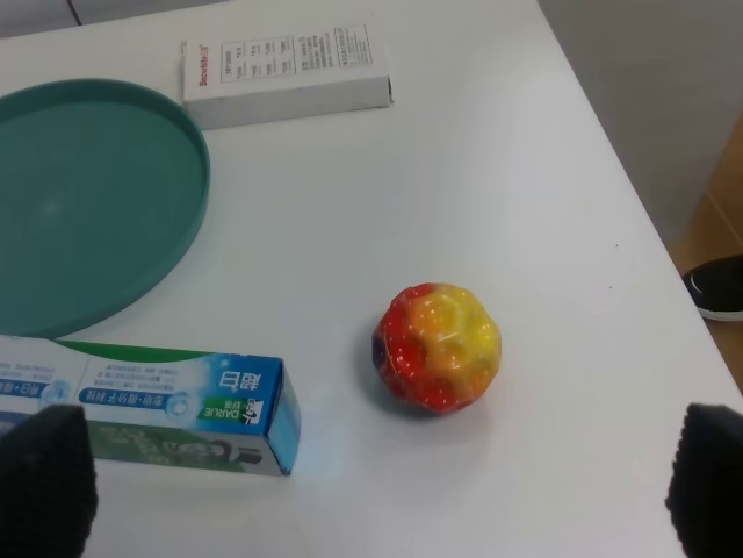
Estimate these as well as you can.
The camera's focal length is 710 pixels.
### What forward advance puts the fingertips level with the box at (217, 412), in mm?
About 188 millimeters

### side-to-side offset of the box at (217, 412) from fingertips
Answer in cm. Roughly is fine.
Left 7 centimeters

